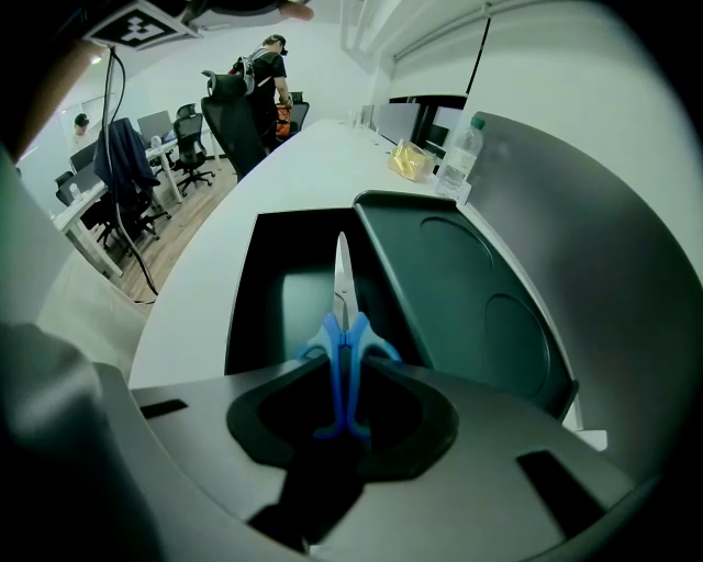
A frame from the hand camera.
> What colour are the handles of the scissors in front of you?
The scissors have blue handles.
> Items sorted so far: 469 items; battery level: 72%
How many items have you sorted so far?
469 items
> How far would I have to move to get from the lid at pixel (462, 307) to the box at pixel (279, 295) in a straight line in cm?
approx. 16.6 cm
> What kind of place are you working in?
An office with long white desks
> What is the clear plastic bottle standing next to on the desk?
The clear bottle is next to a shiny yellow packet.
